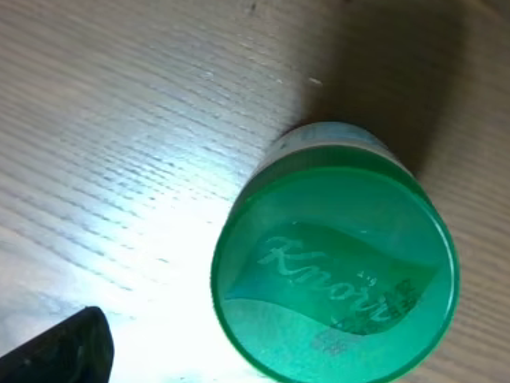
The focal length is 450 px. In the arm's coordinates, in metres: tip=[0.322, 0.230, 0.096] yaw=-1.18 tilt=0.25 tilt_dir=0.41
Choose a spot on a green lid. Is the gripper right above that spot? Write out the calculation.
Green lid: pixel (337, 274)
Where the gripper would land: (318, 296)
Error right in the image: about 0.005 m
Error up in the image: about 0.006 m
Image right, in the arm's axes = (cos(yaw), sin(yaw)) = (cos(-1.18), sin(-1.18)) = (0.381, -0.925)
Image up, in the arm's axes = (-sin(yaw), cos(yaw)) = (0.925, 0.381)
Move = error right * image right + error up * image up = 0.005 * (0.381, -0.925) + 0.006 * (0.925, 0.381) = (0.007, -0.002) m
Goal = tip + move = (0.322, 0.230) + (0.007, -0.002) = (0.329, 0.228) m
Distance to move = sqrt(0.007^2 + (-0.002)^2) = 0.007 m
Lined up (within 0.02 m)? 0.007 < 0.02, so yes
